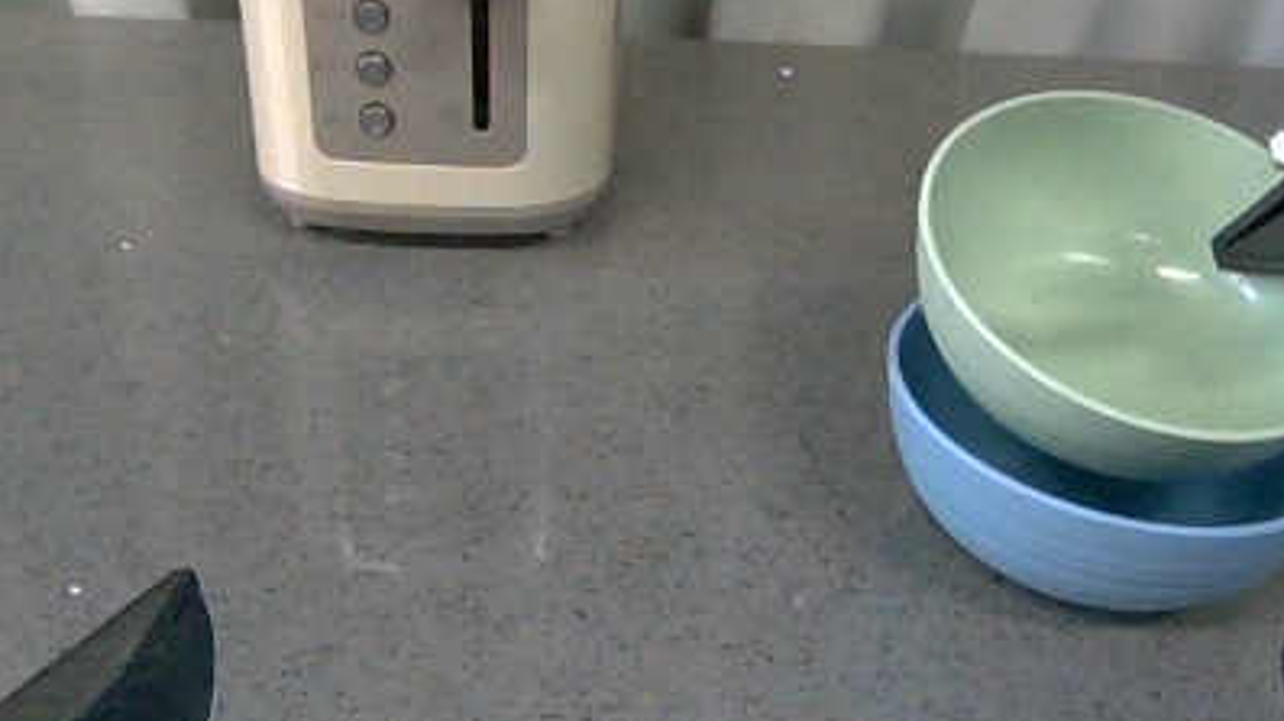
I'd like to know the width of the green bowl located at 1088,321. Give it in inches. 5.2 in
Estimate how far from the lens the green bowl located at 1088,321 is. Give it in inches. 16.8 in
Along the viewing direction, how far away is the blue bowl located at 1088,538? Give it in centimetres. 33.1 cm
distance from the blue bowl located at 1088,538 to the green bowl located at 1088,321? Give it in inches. 4.6 in
